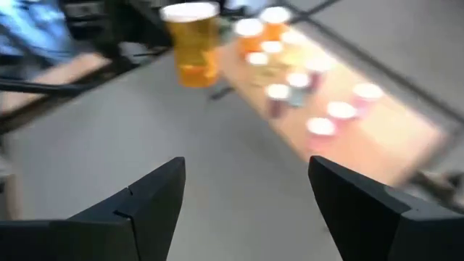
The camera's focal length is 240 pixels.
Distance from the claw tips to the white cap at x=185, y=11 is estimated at 6 inches.
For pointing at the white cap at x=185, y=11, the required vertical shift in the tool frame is up.
